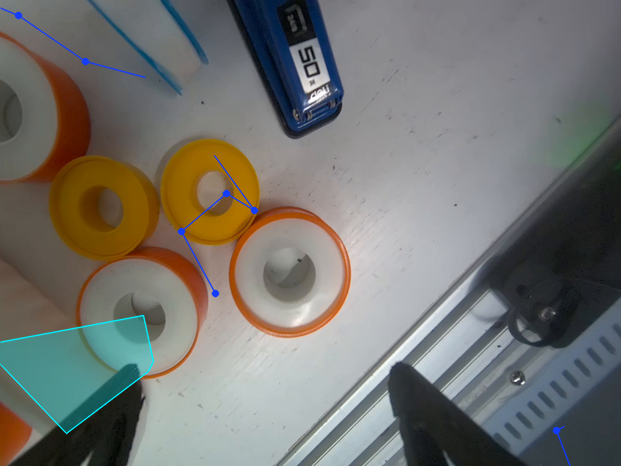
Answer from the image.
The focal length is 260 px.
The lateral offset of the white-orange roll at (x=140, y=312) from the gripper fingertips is 3.5 inches left.
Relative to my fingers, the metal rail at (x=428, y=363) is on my right.
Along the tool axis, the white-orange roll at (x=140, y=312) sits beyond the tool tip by 2.8 inches.
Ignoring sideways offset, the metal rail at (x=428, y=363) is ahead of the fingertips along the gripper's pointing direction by 2.5 inches.
